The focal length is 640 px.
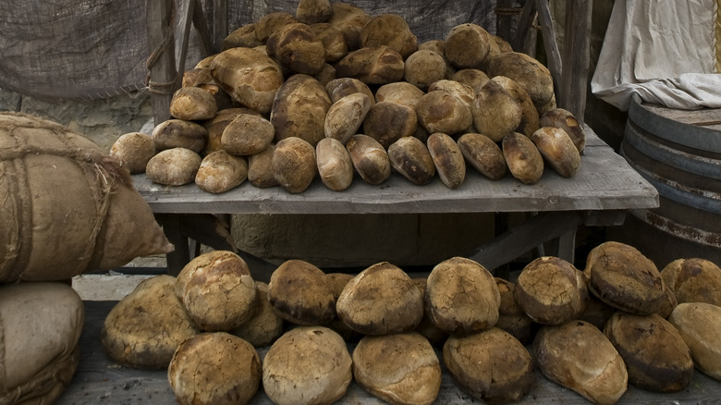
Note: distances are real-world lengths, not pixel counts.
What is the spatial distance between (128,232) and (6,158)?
429 millimetres

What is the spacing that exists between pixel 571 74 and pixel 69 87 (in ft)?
10.2

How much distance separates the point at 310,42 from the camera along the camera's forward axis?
293cm

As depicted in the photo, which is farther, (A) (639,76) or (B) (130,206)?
(A) (639,76)

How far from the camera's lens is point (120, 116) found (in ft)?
14.4

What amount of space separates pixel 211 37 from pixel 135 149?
57.6 inches

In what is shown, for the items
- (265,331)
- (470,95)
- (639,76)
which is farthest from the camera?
(639,76)

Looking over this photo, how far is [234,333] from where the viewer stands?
190cm

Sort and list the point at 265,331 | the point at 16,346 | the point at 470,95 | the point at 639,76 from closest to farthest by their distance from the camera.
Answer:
the point at 16,346, the point at 265,331, the point at 470,95, the point at 639,76

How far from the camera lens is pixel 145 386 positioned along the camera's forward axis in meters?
1.81

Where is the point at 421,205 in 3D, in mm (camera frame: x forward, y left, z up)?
(2533, -239, -13)

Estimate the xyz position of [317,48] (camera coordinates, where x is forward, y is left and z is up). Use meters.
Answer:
(2.93, 0.20, 0.70)

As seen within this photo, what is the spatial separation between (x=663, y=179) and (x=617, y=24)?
128 centimetres

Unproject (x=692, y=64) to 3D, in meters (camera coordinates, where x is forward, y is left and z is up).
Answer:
(4.03, -2.09, 0.87)

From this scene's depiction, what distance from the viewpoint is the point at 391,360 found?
1704 millimetres

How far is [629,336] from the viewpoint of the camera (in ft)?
5.80

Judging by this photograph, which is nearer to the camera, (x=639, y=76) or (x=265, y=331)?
(x=265, y=331)

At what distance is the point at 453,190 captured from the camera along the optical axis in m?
2.59

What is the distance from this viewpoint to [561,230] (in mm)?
2898

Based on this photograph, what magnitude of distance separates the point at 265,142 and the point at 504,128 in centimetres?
99

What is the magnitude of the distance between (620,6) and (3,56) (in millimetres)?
3919

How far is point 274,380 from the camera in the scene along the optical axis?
1.66 metres

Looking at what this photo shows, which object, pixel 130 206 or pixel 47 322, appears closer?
pixel 47 322
